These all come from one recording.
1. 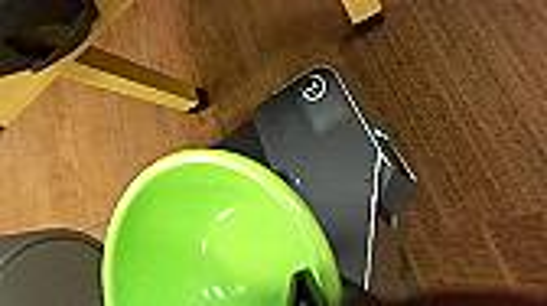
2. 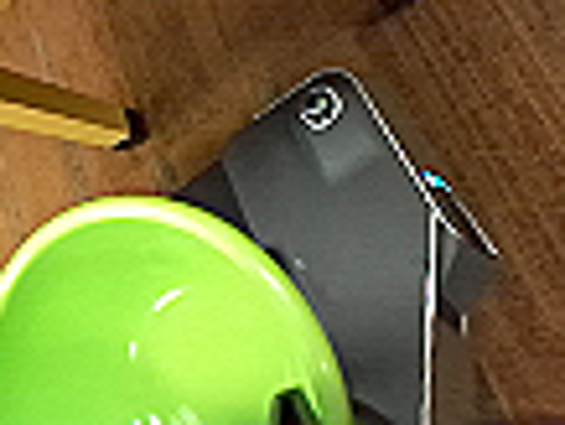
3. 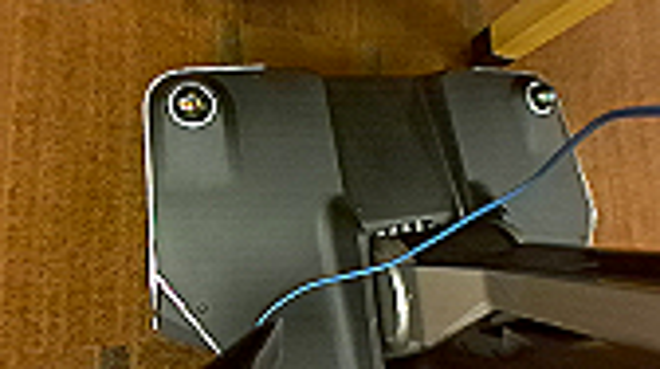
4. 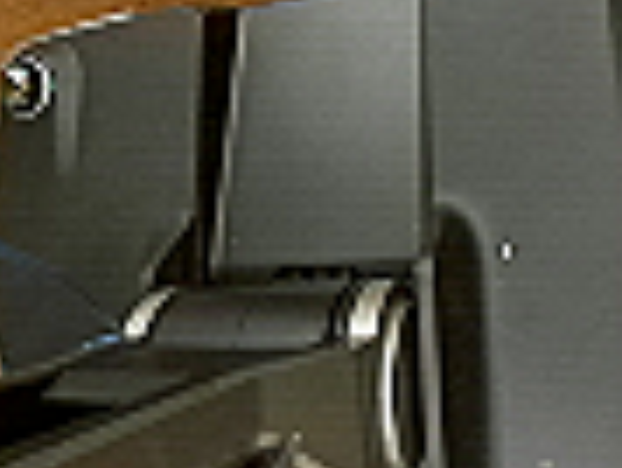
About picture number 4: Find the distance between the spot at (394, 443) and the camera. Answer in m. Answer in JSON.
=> {"value_m": 0.344}
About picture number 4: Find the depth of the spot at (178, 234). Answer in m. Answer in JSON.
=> {"value_m": 0.506}
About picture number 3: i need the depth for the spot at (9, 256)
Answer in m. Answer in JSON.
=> {"value_m": 0.587}
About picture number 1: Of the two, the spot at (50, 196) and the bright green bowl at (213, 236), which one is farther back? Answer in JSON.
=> {"value": "spot at (50, 196)"}
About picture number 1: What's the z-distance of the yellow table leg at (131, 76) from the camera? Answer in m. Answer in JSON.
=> {"value_m": 0.865}
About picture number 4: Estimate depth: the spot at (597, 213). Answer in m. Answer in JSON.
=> {"value_m": 0.373}
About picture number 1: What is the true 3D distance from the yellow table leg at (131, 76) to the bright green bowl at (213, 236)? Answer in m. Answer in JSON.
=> {"value_m": 0.830}
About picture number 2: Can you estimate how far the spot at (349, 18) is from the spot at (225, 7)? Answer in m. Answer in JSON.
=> {"value_m": 0.299}
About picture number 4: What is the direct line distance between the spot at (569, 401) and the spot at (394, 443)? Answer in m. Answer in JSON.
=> {"value_m": 0.112}
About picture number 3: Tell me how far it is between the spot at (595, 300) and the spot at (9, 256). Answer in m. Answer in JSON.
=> {"value_m": 0.780}
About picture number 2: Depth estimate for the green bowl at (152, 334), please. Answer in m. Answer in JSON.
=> {"value_m": 0.173}
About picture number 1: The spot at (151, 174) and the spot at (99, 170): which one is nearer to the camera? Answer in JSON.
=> {"value": "spot at (151, 174)"}
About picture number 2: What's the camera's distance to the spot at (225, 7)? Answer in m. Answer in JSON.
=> {"value_m": 1.022}
